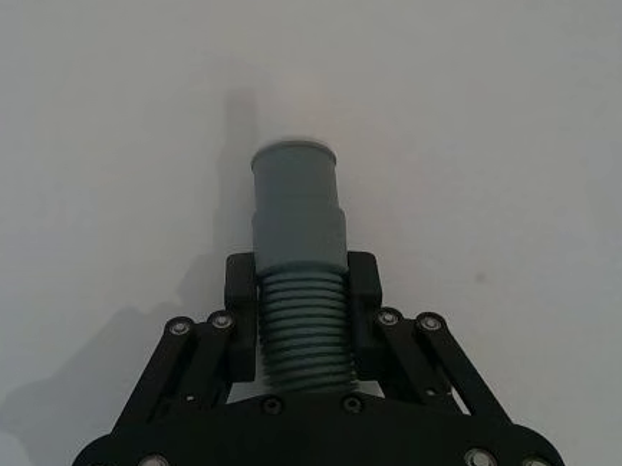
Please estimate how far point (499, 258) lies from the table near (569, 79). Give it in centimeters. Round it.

8 centimeters

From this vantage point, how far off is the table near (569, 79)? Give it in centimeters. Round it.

21 centimeters

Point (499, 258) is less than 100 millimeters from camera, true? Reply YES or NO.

NO

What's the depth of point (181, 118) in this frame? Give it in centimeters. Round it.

18 centimeters

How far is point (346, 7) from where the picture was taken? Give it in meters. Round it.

0.20 meters

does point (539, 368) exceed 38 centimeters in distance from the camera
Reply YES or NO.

NO

